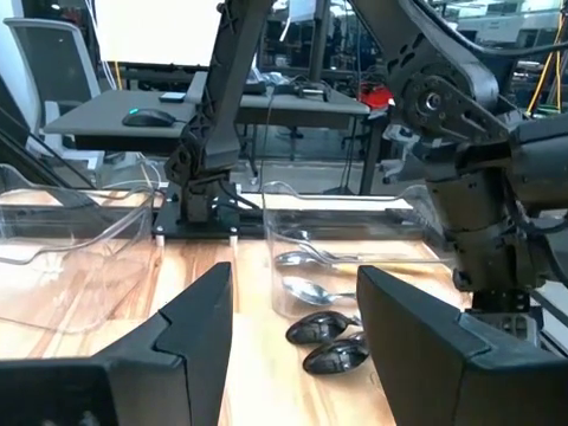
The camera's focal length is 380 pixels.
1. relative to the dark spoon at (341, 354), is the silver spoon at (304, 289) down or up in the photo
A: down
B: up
B: up
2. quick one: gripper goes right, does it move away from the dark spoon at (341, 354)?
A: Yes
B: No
B: No
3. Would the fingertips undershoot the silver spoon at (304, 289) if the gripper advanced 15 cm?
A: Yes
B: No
A: Yes
